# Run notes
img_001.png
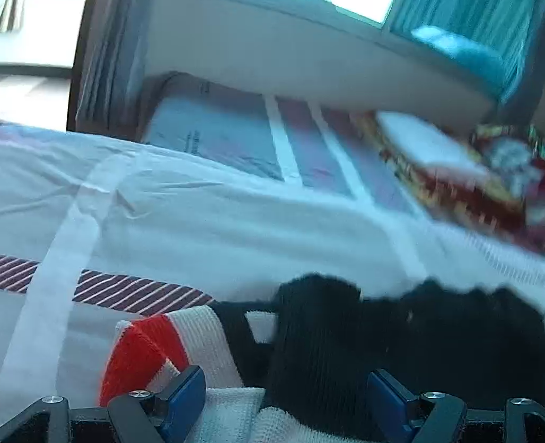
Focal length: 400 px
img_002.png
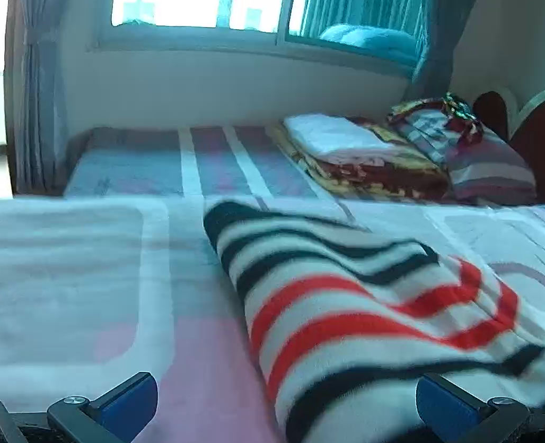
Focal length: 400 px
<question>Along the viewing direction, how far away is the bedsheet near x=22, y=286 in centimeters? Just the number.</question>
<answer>26</answer>
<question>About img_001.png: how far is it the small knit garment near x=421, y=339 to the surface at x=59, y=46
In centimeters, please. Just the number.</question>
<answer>319</answer>
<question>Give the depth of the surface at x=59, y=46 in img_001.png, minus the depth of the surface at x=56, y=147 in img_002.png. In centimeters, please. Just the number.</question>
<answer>99</answer>
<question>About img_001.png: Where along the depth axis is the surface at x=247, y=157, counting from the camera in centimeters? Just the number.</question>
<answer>102</answer>
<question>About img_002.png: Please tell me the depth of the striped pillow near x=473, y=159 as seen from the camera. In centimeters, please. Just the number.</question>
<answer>139</answer>
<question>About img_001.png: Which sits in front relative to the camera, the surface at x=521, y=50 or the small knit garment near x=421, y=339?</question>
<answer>small knit garment near x=421, y=339</answer>
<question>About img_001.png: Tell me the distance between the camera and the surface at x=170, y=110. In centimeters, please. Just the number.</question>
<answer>117</answer>
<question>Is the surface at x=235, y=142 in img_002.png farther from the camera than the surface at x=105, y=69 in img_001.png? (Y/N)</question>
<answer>Y</answer>
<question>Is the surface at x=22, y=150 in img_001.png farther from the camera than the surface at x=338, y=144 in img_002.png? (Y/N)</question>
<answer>N</answer>
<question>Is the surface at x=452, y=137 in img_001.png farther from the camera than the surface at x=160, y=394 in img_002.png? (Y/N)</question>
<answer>Y</answer>
